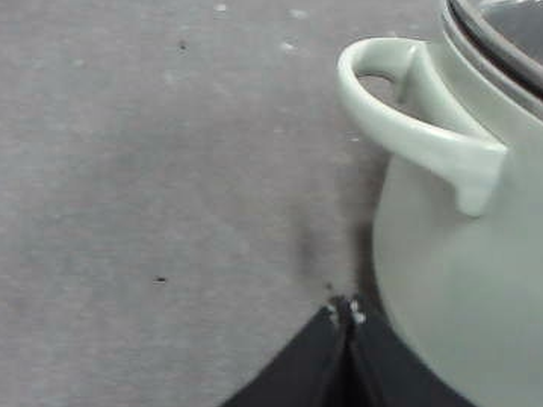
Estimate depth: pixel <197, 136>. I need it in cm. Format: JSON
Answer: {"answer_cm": 40.4}
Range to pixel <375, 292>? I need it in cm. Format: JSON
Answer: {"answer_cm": 31.2}
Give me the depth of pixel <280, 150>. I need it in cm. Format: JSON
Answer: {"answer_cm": 40.0}
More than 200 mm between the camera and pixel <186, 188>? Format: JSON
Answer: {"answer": true}
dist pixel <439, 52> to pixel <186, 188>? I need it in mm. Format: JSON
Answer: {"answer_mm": 178}
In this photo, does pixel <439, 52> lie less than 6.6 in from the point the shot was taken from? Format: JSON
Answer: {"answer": false}
